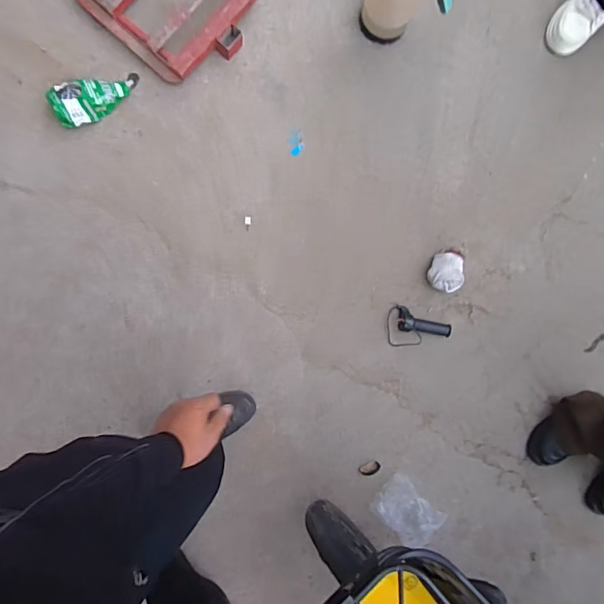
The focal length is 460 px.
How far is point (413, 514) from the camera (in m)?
1.18
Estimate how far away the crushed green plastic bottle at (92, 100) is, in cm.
114.8
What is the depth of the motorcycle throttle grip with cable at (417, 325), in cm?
120.3
